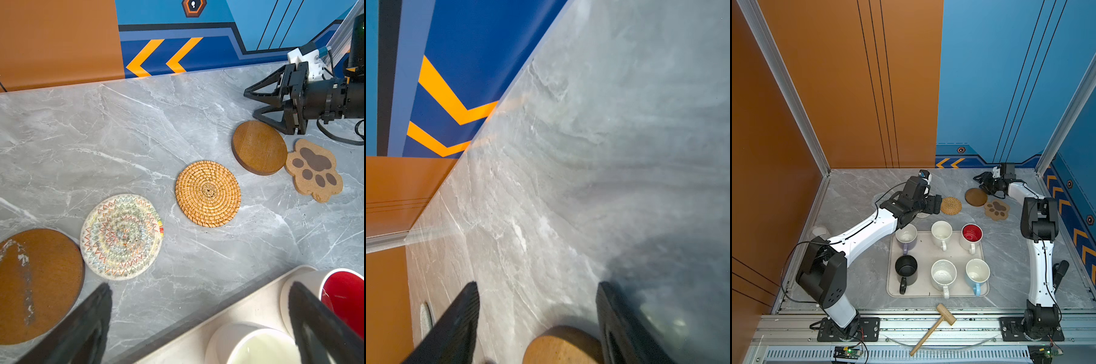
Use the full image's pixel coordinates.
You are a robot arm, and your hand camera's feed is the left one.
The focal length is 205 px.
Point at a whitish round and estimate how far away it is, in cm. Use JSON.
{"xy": [121, 237], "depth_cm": 27.2}
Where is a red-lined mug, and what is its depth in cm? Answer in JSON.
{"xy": [355, 308], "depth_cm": 24.3}
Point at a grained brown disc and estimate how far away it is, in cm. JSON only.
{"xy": [259, 147], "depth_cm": 38.0}
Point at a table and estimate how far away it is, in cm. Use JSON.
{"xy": [43, 141], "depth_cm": 31.2}
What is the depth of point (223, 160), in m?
0.36
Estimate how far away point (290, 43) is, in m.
0.54
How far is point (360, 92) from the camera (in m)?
0.28
